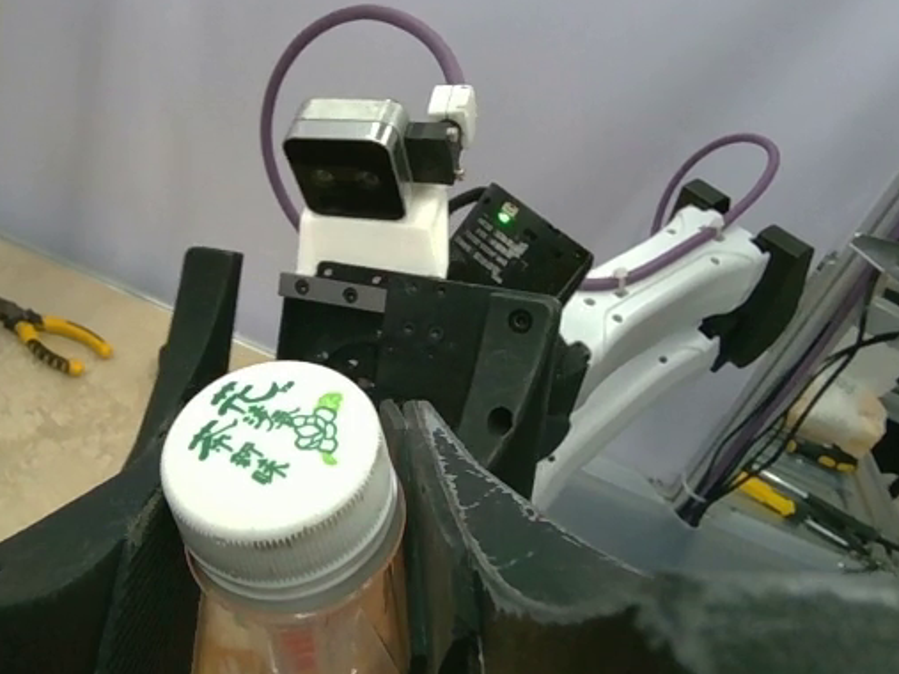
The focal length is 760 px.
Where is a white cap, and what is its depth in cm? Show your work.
Position in the image: (279, 478)
Edges: (245, 370), (313, 594)
Size in pixels = sqrt((313 - 245)^2 + (594 - 370)^2) = 234 px
Actual size ≈ 3.1 cm
Depth = focal length * actual size / size in pixels = 760 * 3.1 / 234 = 10.1 cm
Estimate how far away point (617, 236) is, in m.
0.723
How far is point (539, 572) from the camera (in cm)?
7.1
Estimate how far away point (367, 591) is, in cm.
10.5
